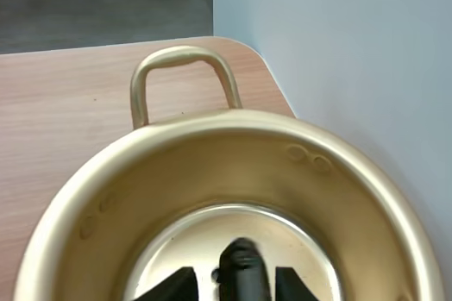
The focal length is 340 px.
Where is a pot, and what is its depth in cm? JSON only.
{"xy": [155, 205], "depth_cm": 18.7}
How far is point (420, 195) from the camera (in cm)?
16.7
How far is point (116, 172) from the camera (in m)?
0.149
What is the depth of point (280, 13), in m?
0.257
